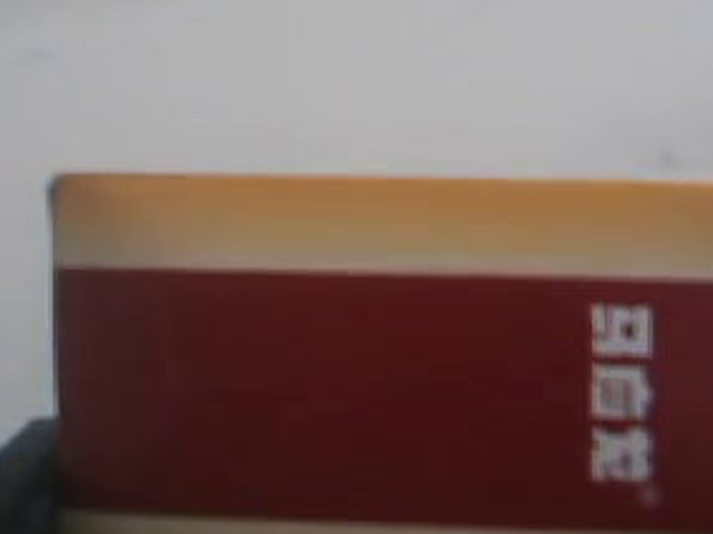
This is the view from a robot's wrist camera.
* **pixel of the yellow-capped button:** not in the image
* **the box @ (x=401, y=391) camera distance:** 0.10 metres
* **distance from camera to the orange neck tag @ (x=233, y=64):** not visible
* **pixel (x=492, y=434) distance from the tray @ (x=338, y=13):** 0.12 metres
